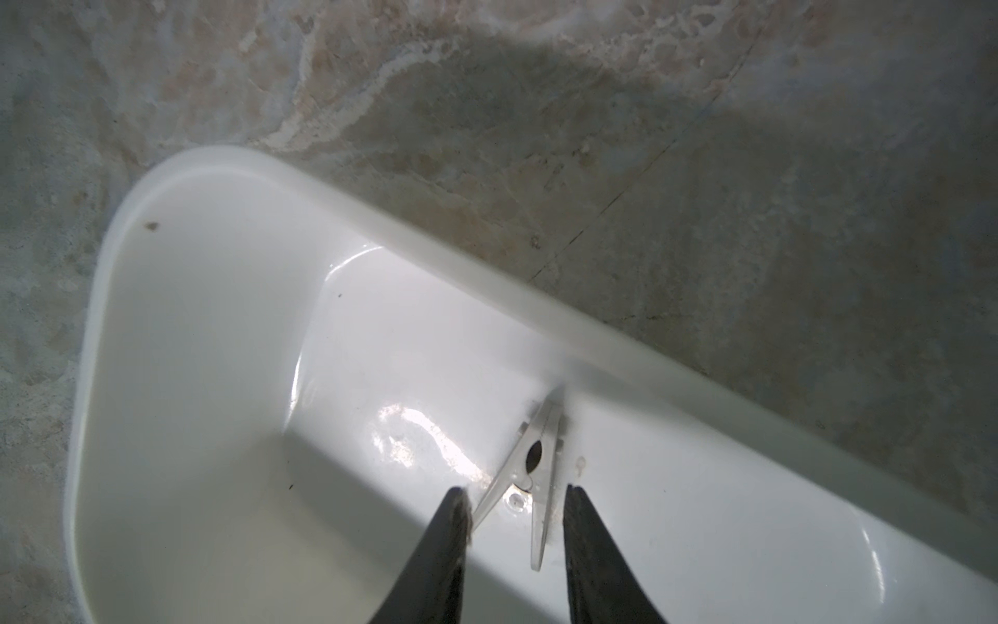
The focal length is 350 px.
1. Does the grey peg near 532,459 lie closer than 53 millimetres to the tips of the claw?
Yes.
